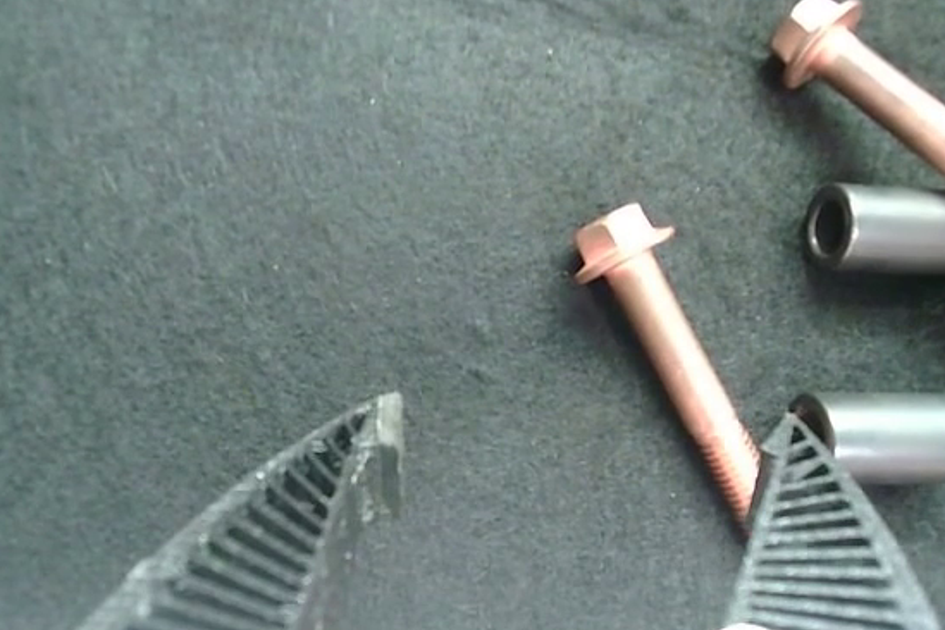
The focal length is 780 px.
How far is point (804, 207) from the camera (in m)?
0.170
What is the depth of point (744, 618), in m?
0.084
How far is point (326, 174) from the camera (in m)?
0.161
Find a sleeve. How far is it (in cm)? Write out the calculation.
Position in the image: (907, 434)
Edges: (896, 393), (896, 484)
Apparent size = 484 - 393 = 91 px
Real size ≈ 1.7 cm
Distance = focal length × real size / apparent size = 780 × 1.7 / 91 = 14.6 cm
